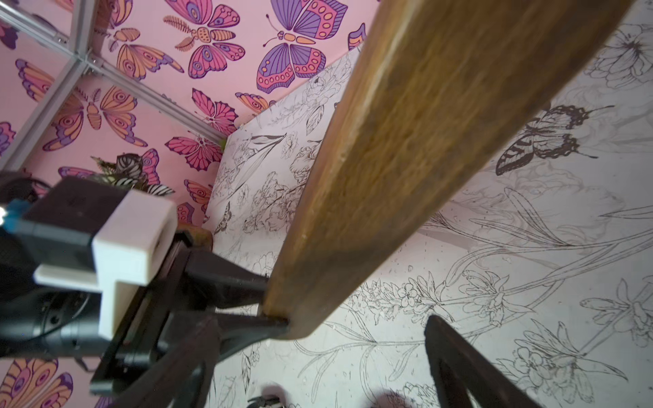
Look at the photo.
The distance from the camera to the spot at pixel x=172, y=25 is 51.9 cm.
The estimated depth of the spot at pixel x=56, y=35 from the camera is 55.6 cm.
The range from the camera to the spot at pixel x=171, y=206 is 11.3 cm.
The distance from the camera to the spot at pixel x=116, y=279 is 10.2 cm.
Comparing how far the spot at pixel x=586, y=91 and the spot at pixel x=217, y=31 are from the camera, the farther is the spot at pixel x=217, y=31.
